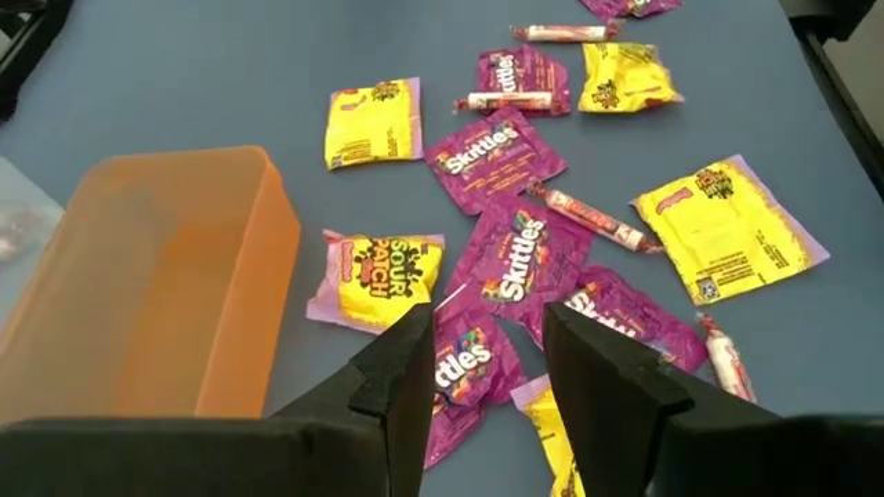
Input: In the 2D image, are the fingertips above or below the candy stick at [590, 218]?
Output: Below
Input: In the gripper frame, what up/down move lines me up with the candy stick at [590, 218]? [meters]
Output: Down 0.020 meters
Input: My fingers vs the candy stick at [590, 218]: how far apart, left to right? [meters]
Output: Right 0.080 meters
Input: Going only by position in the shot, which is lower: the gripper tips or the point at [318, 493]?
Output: The point at [318, 493]
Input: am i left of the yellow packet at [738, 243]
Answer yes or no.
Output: Yes
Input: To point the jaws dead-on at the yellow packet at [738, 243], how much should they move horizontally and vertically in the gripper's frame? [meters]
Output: Right 0.162 meters, then down 0.029 meters
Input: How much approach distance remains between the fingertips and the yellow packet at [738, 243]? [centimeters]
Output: 15.1 centimeters
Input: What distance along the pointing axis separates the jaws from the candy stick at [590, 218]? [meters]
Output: 0.175 meters
